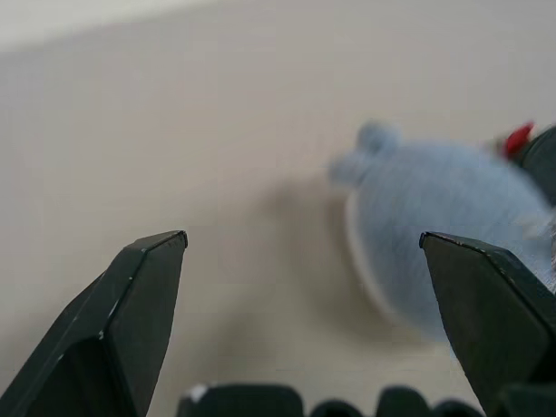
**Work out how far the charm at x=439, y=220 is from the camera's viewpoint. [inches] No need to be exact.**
About 5 in.

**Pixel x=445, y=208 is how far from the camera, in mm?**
About 134 mm.

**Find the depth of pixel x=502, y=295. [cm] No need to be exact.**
About 7 cm.

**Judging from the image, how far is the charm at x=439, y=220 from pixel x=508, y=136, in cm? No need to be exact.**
About 15 cm.

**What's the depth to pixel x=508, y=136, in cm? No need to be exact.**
About 24 cm.

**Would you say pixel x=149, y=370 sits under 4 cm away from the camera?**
Nope.

